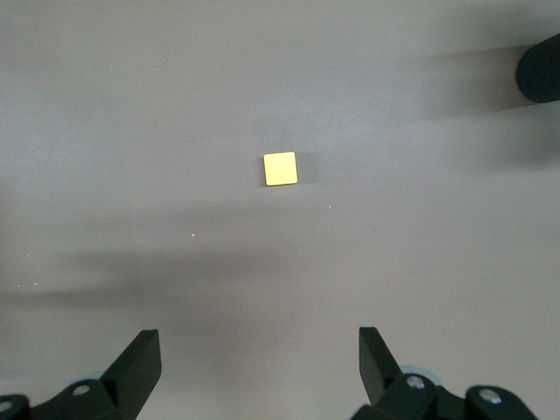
Judging by the image, how wide do you think the block is?
=> 4.9 centimeters.
depth from camera for the block
=> 54.0 centimeters.
